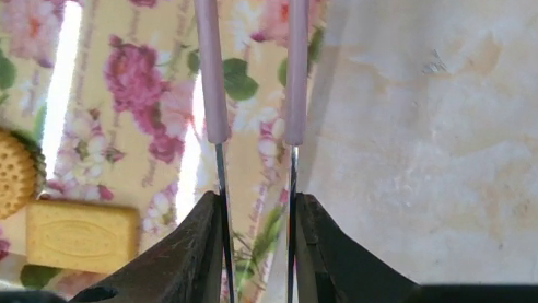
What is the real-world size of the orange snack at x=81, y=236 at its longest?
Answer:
~5.7 centimetres
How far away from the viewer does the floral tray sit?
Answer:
~23.2 centimetres
